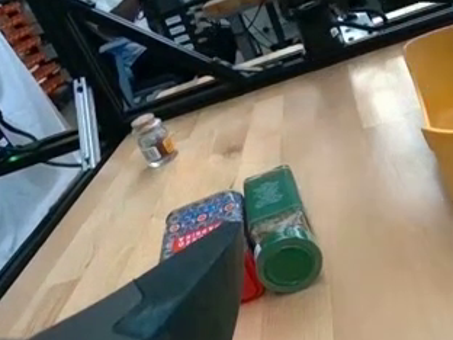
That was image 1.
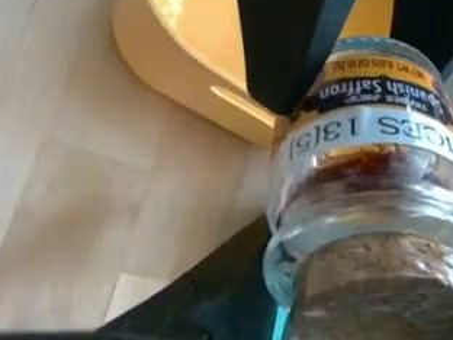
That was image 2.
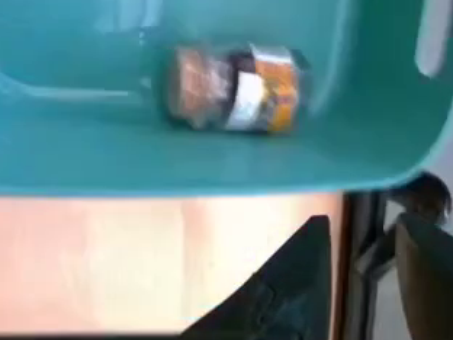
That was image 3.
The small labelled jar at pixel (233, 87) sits 8.0 inches from the camera.
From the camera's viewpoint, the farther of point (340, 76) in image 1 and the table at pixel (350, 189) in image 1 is point (340, 76) in image 1.
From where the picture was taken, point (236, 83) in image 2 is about 7.0 inches away.
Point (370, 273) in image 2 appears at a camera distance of 2.7 inches.
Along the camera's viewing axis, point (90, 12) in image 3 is 8.4 inches out.
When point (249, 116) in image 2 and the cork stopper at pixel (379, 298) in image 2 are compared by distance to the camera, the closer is the cork stopper at pixel (379, 298) in image 2.
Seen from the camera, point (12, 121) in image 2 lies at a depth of 8.4 inches.
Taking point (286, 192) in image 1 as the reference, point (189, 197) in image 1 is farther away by 7.2 inches.
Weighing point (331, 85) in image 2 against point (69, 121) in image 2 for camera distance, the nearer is point (331, 85) in image 2.
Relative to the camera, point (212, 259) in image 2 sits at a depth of 3.3 inches.
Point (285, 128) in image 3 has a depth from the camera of 8.7 inches.
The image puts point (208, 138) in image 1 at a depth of 26.2 inches.
